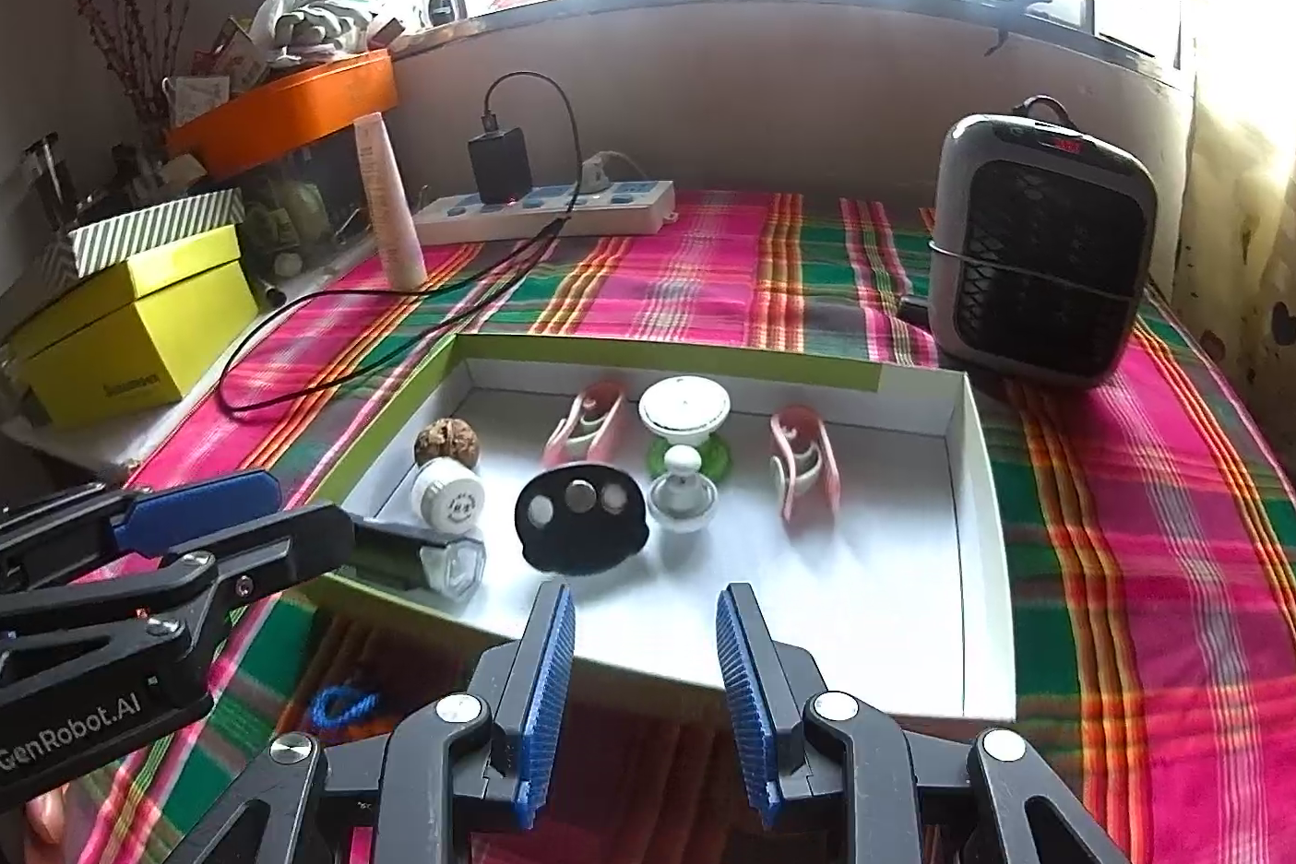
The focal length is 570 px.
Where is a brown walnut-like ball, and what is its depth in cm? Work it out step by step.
Location: (446, 441)
Opposite edges: (415, 440), (480, 444)
Span in the image = √((480 − 415)² + (444 − 440)²) = 65 px
Physical span ≈ 2.8 cm
Distance = focal length × physical span / span in the image = 570 × 2.8 / 65 = 24.6 cm
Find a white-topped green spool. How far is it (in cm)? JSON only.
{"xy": [686, 420], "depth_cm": 20.6}
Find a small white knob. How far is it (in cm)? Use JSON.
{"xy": [683, 490], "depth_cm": 19.9}
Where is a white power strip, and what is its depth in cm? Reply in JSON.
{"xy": [552, 208], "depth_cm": 44.4}
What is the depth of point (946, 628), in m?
0.164
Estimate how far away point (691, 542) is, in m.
0.206
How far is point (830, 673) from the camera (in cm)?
16.1
